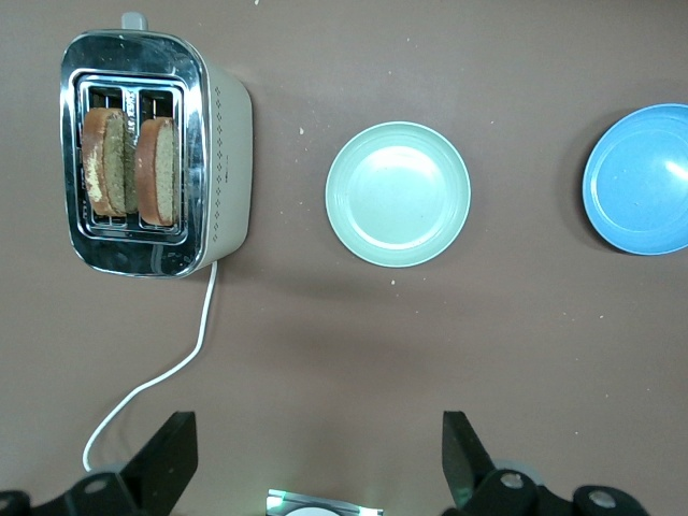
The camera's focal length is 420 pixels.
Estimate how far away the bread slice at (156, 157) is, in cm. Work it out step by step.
Real span: about 10.1 cm
Opposite edges: (156, 118), (156, 225)
Span in the image = 225 - 118 = 107 px
Depth = focal length * real span / span in the image = 420 * 10.1 / 107 = 39.6 cm
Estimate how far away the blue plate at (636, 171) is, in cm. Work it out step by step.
Real span: about 18.9 cm
Opposite edges: (635, 112), (635, 253)
Span in the image = 253 - 112 = 141 px
Depth = focal length * real span / span in the image = 420 * 18.9 / 141 = 56.3 cm
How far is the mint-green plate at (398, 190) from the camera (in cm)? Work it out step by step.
Real span: about 19.9 cm
Opposite edges: (398, 122), (398, 267)
Span in the image = 267 - 122 = 145 px
Depth = focal length * real span / span in the image = 420 * 19.9 / 145 = 57.6 cm
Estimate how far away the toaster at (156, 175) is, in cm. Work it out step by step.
Real span: about 24.4 cm
Opposite edges: (156, 32), (156, 276)
Span in the image = 276 - 32 = 244 px
Depth = focal length * real span / span in the image = 420 * 24.4 / 244 = 42.0 cm
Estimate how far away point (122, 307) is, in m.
0.651
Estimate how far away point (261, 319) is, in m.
0.642
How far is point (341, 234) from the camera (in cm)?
59.1
